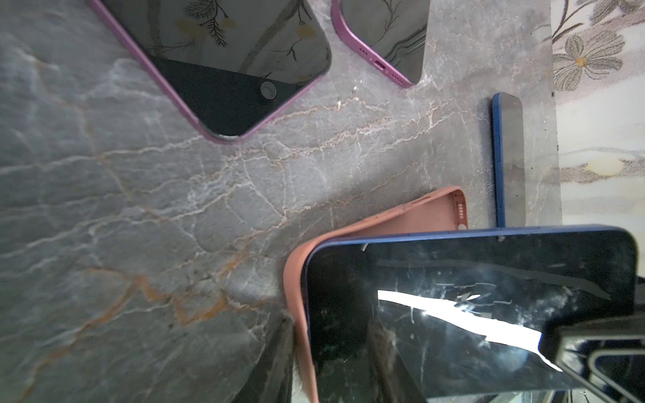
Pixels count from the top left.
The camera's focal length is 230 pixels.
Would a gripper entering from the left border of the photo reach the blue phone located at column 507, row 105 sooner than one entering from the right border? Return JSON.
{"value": "no"}
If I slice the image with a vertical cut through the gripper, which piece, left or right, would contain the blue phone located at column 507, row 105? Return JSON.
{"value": "right"}
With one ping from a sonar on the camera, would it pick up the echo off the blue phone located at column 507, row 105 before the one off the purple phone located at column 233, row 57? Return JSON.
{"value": "no"}
